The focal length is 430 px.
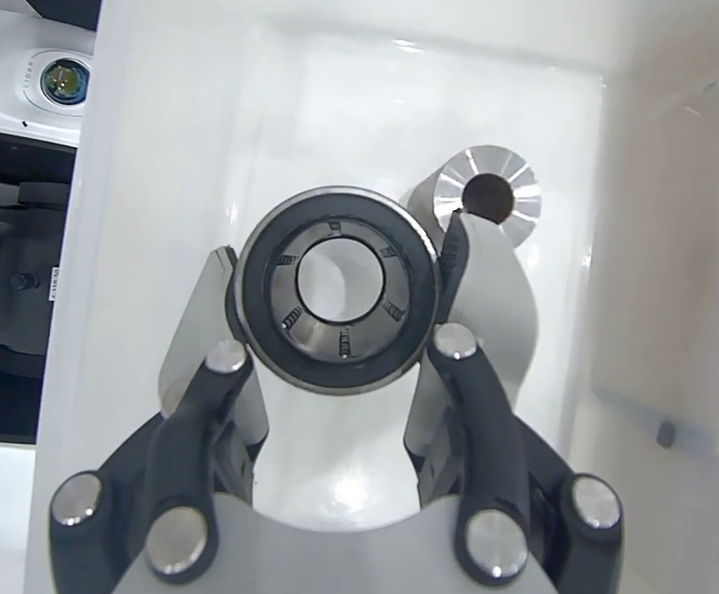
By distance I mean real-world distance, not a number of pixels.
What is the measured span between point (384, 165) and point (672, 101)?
0.12m

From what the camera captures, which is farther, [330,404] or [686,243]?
[330,404]

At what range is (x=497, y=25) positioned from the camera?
0.542 ft

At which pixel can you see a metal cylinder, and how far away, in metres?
(528, 197), 0.142 metres

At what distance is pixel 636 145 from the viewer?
174 millimetres

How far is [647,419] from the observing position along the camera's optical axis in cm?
16.0

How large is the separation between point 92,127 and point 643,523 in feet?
0.71

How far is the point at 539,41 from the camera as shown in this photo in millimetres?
173

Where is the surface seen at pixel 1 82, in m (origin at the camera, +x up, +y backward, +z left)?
(0.204, -0.370, 0.347)

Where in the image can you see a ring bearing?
(339, 366)

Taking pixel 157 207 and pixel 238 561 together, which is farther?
pixel 157 207

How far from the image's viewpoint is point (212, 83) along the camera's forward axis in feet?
0.57

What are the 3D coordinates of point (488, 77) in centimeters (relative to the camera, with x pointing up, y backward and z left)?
(10.2, -18.7, -6.0)

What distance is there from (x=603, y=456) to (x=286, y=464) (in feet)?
0.45

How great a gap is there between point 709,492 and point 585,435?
0.210 feet

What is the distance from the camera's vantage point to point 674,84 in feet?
0.50

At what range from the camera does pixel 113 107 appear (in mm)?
102

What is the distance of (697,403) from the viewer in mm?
139

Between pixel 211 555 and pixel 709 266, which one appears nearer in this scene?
pixel 211 555
